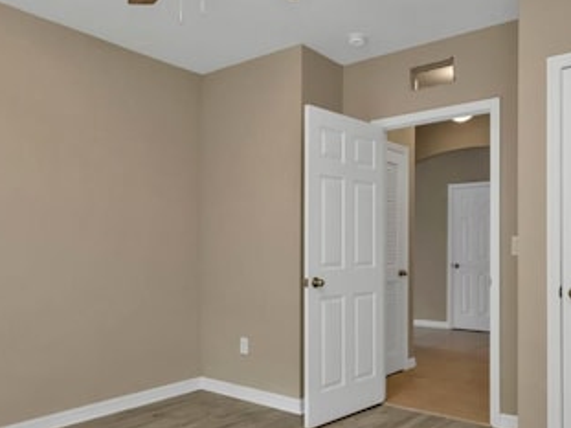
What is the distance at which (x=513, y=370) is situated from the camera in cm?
327

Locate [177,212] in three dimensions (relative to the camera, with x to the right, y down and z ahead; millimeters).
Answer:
(-881, -7, 4278)

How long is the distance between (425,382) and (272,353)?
1.50 m

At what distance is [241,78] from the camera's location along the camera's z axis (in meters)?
4.24

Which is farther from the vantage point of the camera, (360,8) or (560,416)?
(360,8)

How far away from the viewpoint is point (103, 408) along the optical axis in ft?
11.9

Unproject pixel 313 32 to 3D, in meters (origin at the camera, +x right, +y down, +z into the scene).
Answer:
(0.19, -1.25, 3.65)

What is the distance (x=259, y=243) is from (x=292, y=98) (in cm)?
112

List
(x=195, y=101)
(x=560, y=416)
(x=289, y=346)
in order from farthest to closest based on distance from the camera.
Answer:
(x=195, y=101)
(x=289, y=346)
(x=560, y=416)

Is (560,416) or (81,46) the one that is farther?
(81,46)

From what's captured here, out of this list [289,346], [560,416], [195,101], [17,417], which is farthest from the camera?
[195,101]

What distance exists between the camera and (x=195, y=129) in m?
4.47

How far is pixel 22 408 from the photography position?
3.23 meters

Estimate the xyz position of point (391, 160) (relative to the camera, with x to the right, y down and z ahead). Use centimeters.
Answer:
(100, -49, 486)

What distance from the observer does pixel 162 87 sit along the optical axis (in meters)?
4.23

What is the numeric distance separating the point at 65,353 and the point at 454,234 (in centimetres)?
577

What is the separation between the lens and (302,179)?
3.80 metres

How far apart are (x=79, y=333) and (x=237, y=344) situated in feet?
3.88

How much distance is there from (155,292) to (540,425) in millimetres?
2803

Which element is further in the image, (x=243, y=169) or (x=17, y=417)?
(x=243, y=169)

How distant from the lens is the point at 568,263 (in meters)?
2.60

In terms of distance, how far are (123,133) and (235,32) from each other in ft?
3.64

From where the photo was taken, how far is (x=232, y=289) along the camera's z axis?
4190mm
